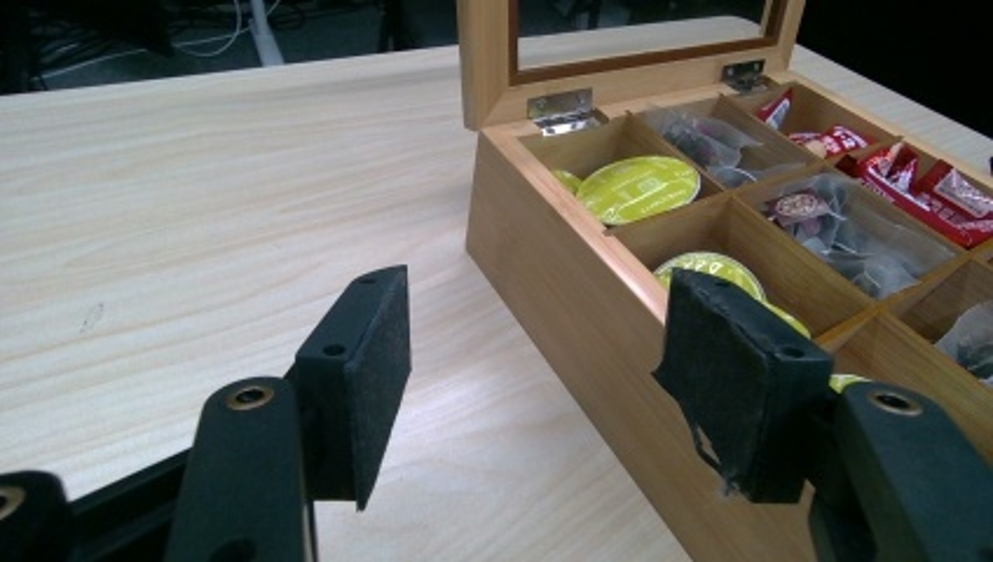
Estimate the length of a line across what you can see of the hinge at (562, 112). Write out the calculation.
Physical size ~ 1.9 cm
Edge pixels: (559, 95), (567, 132)
Size in the image = sqrt((567 - 559)**2 + (132 - 95)**2) = 38 px
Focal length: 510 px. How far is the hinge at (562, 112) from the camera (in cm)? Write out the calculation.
Distance from the camera = focal length * physical size / size in the image = 510 * 1.9 / 38 = 25.5 cm
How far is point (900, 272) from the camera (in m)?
0.19
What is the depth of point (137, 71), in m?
1.56
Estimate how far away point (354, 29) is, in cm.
196.4
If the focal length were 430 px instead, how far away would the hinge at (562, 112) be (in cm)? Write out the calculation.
Distance from the camera = focal length * physical size / size in the image = 430 * 1.9 / 38 = 21.5 cm
